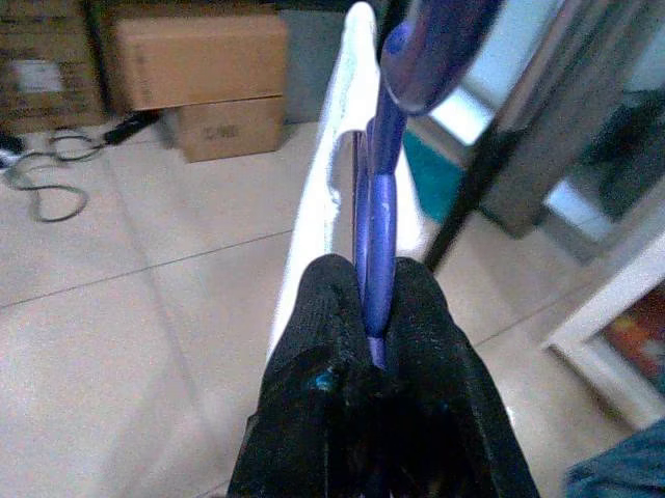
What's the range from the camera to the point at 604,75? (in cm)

100.8 centimetres from the camera.

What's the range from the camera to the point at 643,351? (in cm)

101.6 centimetres from the camera.

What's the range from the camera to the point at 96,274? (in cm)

101.3 centimetres from the camera.

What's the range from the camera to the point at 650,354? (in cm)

100.8 centimetres from the camera.

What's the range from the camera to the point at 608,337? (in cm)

105.0 centimetres from the camera.

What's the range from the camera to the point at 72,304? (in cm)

95.2 centimetres from the camera.

